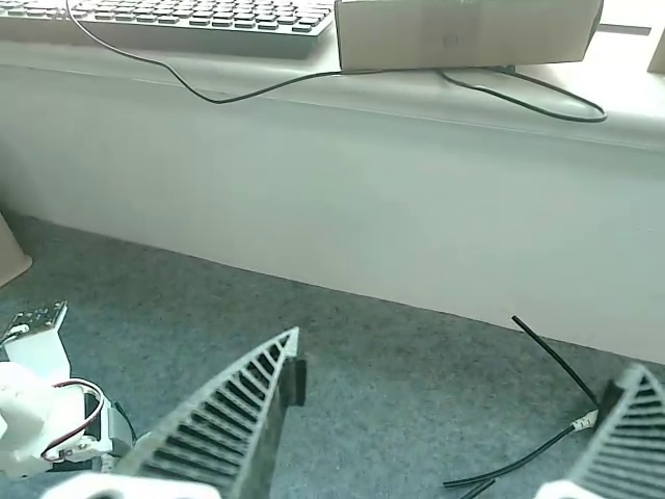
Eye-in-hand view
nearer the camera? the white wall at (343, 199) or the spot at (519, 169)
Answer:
The spot at (519, 169), it seems.
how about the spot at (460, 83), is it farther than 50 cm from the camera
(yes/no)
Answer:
no
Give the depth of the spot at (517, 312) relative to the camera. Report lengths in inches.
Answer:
Roughly 19.8 in from the viewpoint.
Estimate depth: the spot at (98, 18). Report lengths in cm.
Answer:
It's 40.5 cm away.
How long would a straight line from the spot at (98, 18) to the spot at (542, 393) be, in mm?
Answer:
About 534 mm, straight-line.
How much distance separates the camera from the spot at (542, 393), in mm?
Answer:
Roughly 461 mm.
